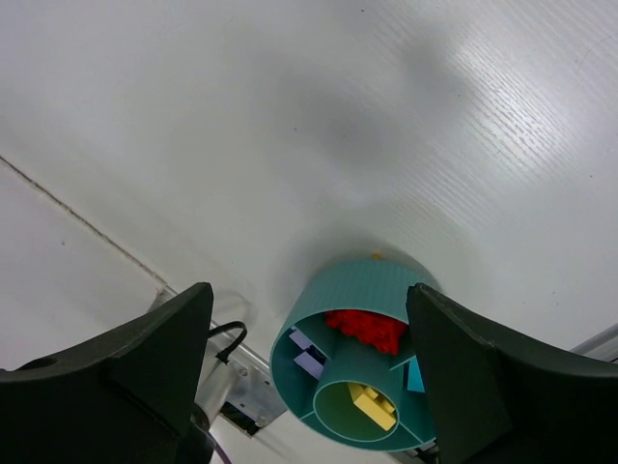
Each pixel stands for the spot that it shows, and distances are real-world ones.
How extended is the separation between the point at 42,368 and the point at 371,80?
27.3cm

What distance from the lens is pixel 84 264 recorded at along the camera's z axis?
44.0 centimetres

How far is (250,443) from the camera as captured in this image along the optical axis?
50.7 cm

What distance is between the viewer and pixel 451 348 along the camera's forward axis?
103 millimetres

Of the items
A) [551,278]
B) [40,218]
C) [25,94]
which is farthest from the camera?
[40,218]

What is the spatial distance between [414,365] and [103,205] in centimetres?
34.9

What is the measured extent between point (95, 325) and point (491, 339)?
51.8cm

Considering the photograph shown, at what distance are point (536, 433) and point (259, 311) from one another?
0.36 meters

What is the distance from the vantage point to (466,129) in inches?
11.13

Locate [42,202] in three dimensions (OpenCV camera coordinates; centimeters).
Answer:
(-30.2, -3.8, 41.5)

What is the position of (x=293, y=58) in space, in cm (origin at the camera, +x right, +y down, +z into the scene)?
(-1.8, -13.7, 29.1)

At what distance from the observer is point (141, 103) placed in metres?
0.34

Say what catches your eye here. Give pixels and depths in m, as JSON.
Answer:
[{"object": "dish", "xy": [328, 290], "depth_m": 0.292}]

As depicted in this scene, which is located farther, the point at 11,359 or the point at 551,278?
the point at 11,359

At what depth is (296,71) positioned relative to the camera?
0.967 ft

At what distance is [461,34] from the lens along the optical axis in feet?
0.85

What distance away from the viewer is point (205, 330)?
0.14 m

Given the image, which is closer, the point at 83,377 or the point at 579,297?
the point at 83,377
